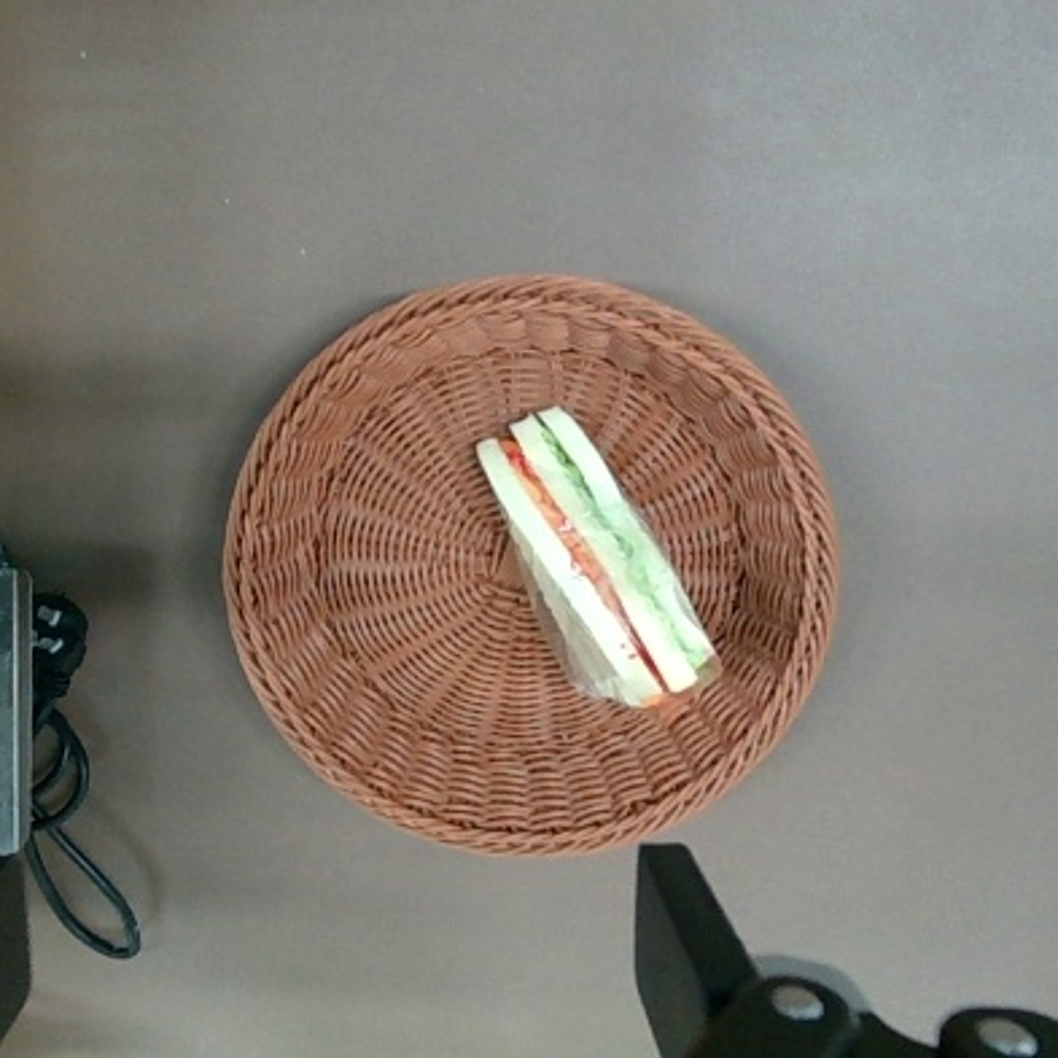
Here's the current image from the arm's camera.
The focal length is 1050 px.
[request] Which is smaller in the real world: the sandwich or the basket at (397, 658)?
[reply] sandwich
[request] To reach the basket at (397, 658), does the sandwich need to go left or right, judging by the image?
[reply] left
